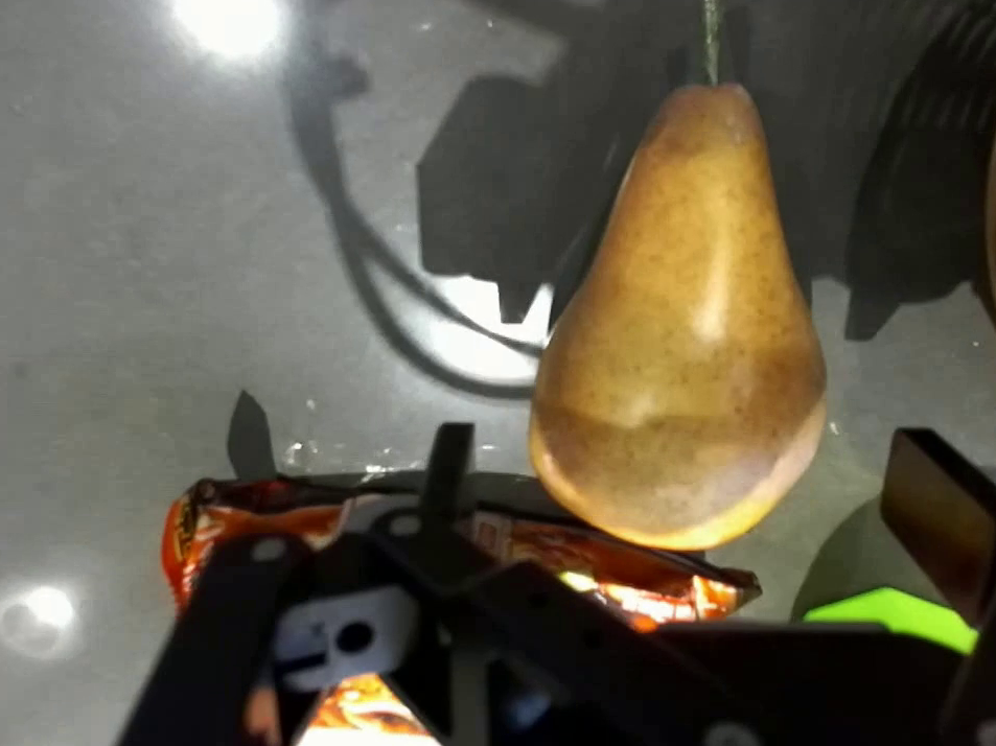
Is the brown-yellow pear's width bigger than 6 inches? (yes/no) no
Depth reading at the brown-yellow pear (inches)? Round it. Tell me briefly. Somewhere near 6 inches.
